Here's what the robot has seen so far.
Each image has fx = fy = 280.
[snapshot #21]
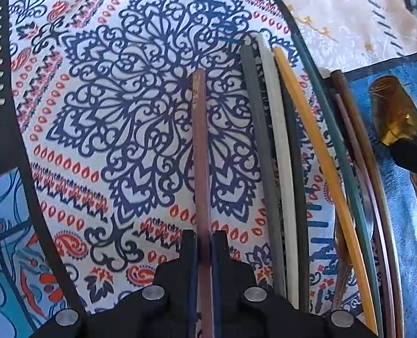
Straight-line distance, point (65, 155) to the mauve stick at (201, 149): 6.6 centimeters.
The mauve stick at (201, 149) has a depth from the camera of 13.1 centimeters.
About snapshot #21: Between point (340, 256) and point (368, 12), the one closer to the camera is point (340, 256).
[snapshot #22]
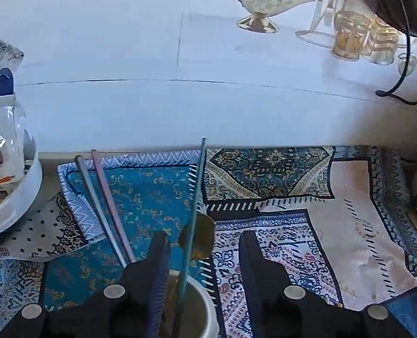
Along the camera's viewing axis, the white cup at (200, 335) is 20.7 centimeters out.
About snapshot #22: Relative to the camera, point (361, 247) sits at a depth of 39.7 centimeters.
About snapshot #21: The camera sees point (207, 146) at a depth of 13.3 centimeters.
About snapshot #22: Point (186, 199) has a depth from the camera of 43.6 centimeters.
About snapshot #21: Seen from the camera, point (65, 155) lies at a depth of 12.3 centimeters.
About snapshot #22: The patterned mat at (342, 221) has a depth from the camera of 43.1 centimeters.
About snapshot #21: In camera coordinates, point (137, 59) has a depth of 13.6 centimeters.
